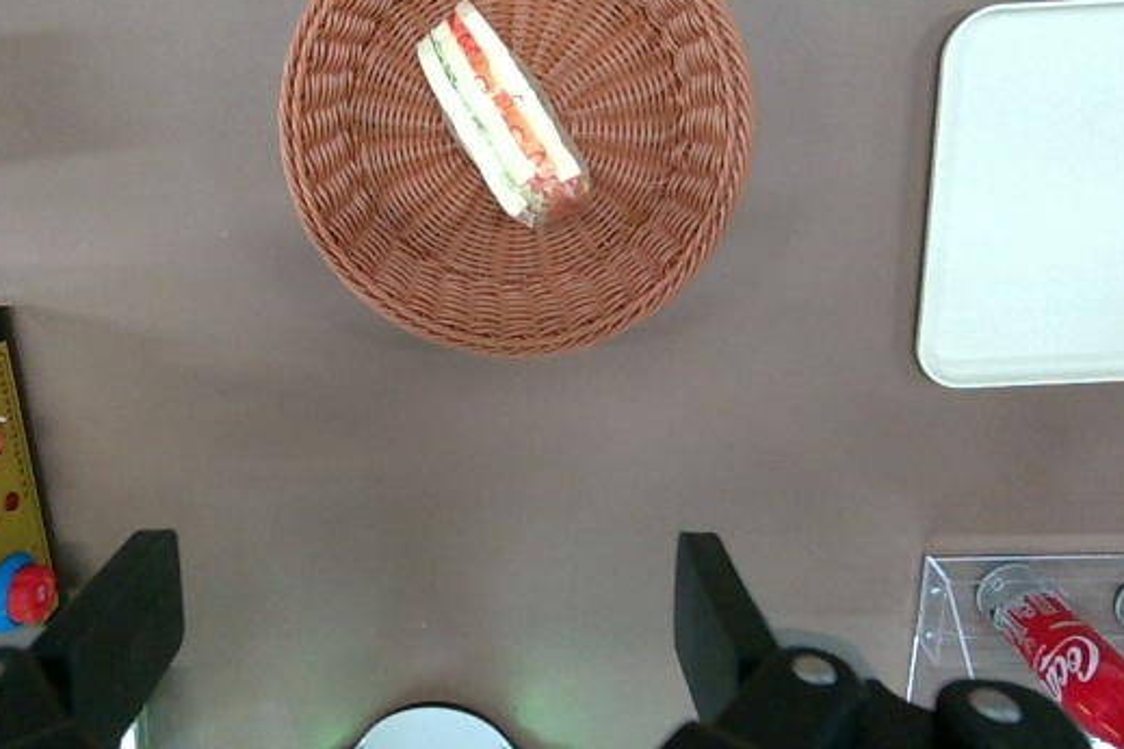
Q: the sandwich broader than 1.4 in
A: yes
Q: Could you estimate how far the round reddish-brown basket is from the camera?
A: 22.6 in
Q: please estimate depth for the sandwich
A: 18.6 in
